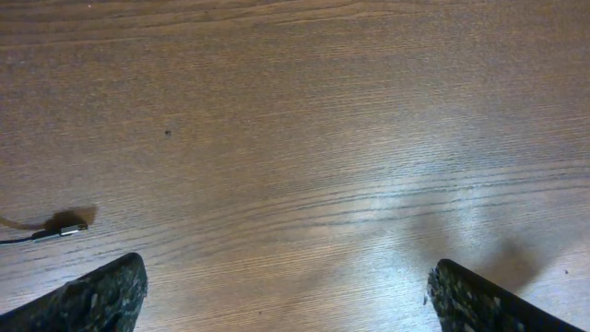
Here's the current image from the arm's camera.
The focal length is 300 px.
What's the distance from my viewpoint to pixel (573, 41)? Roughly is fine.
0.24 m
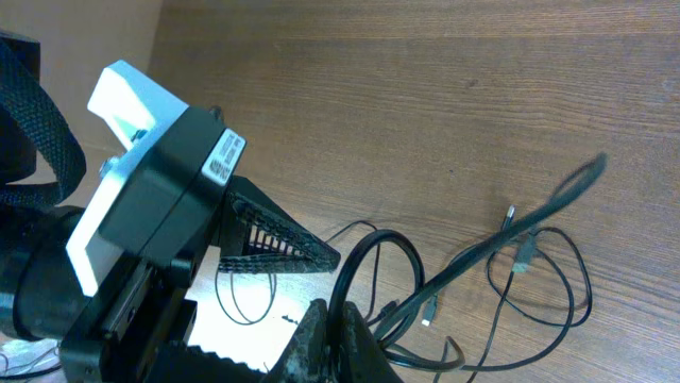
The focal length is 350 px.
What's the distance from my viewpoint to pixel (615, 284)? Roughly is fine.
0.35 m
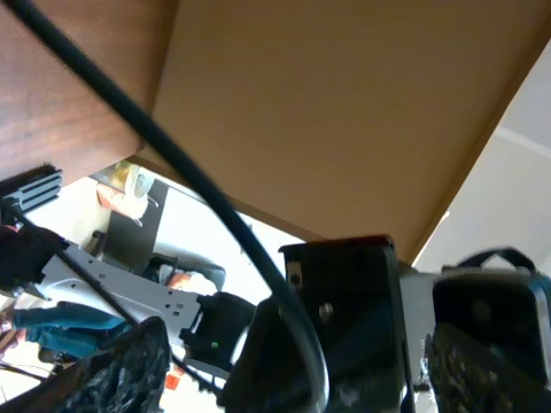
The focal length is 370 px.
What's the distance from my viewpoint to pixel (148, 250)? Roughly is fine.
2.85 m
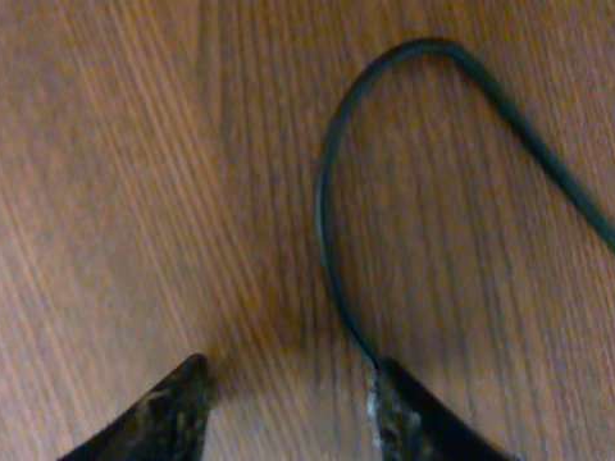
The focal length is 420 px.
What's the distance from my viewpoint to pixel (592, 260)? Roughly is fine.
0.11 m
